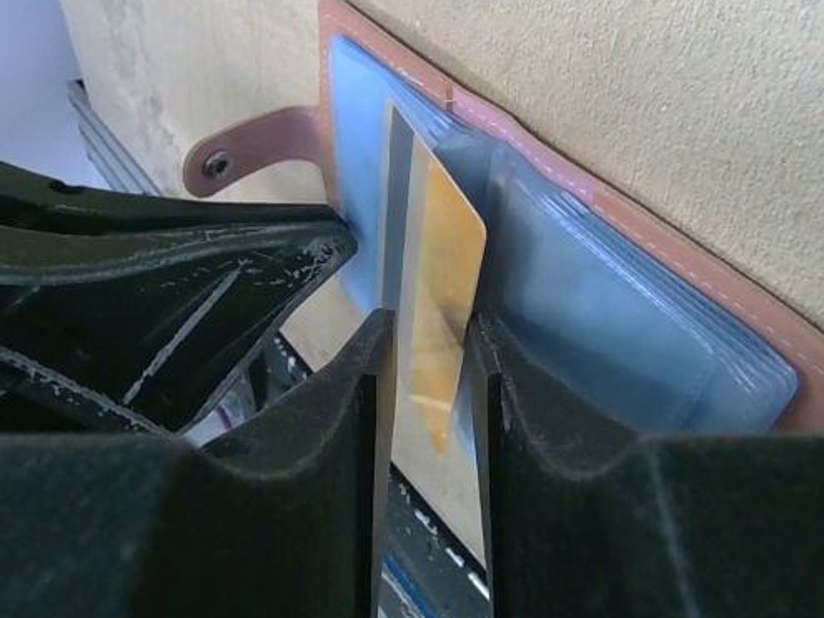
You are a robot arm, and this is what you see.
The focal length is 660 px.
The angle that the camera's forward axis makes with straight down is 63 degrees.
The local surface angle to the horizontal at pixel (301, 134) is 81 degrees.
